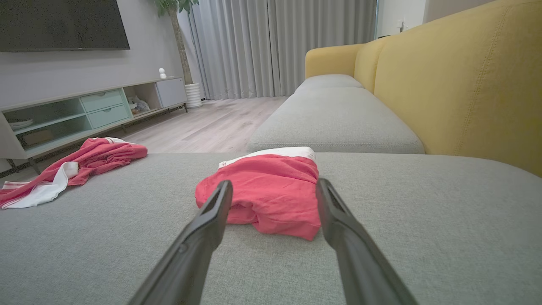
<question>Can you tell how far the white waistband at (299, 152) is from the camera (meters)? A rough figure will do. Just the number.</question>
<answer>0.3</answer>
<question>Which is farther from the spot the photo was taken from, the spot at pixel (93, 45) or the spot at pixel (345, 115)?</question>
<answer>spot at pixel (93, 45)</answer>
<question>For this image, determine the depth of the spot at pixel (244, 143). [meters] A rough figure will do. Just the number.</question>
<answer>1.7</answer>
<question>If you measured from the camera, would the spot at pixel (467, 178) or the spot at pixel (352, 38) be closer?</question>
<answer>spot at pixel (467, 178)</answer>
